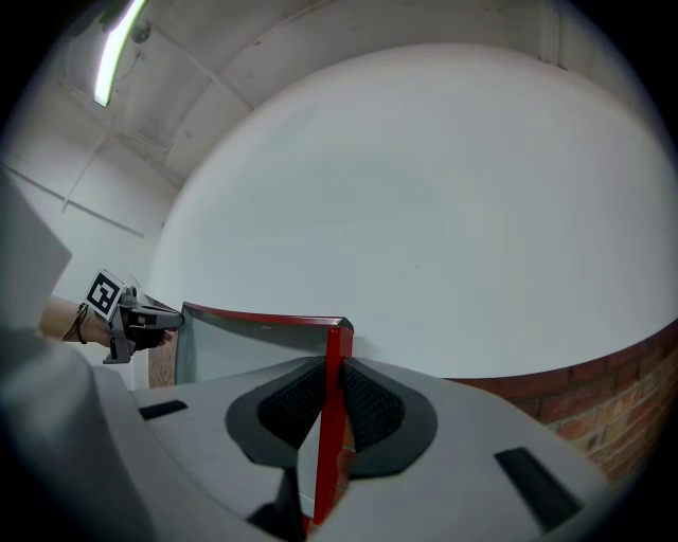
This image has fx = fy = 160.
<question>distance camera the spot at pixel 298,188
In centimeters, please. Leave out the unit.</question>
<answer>22.2</answer>
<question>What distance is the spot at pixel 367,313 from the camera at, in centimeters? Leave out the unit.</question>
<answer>13.3</answer>
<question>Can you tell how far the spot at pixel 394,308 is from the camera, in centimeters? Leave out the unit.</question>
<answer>12.5</answer>
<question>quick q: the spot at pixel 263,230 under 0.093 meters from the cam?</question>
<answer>No.</answer>
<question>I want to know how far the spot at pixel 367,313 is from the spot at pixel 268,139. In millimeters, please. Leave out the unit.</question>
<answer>538</answer>
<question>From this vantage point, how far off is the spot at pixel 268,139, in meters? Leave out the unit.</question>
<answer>0.367</answer>
